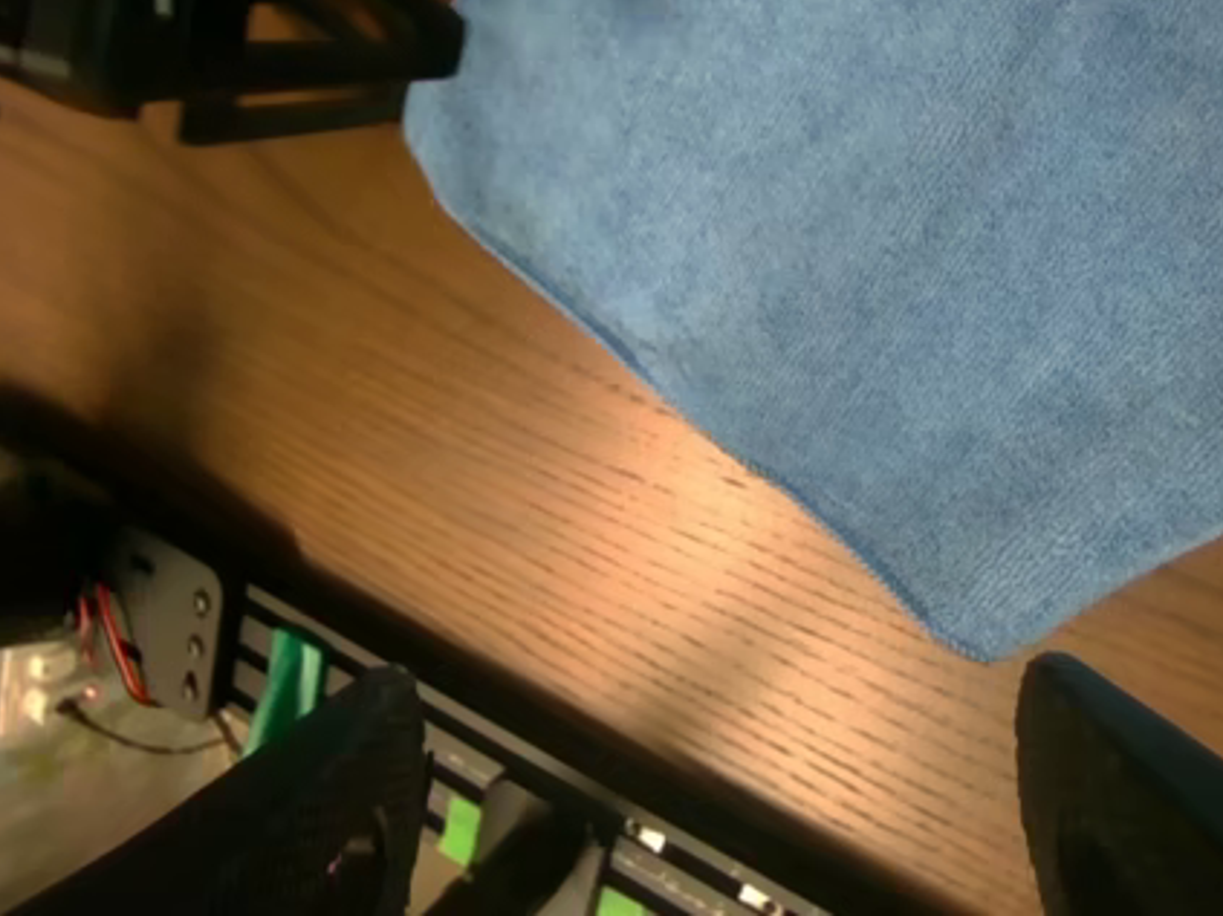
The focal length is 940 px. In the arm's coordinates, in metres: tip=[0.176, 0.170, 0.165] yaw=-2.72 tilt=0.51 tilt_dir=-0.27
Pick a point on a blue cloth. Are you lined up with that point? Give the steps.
Blue cloth: at (1042, 180)
Where the gripper would land: (963, 456)
Error right in the image: about 0.017 m
Error up in the image: about 0.074 m
Image right, in the arm's axes = (cos(yaw), sin(yaw)) = (cos(-2.72), sin(-2.72)) = (-0.912, -0.409)
Image up, in the arm's axes = (-sin(yaw), cos(yaw)) = (0.409, -0.912)
Move = error right * image right + error up * image up = 0.017 * (-0.912, -0.409) + 0.074 * (0.409, -0.912) = (0.015, -0.074) m
New position = tip + move = (0.176, 0.170) + (0.015, -0.074) = (0.191, 0.096) m
Distance to move = sqrt(0.015^2 + (-0.074)^2) = 0.076 m
Lined up (within 0.02 m)? 0.076 >= 0.02, so no
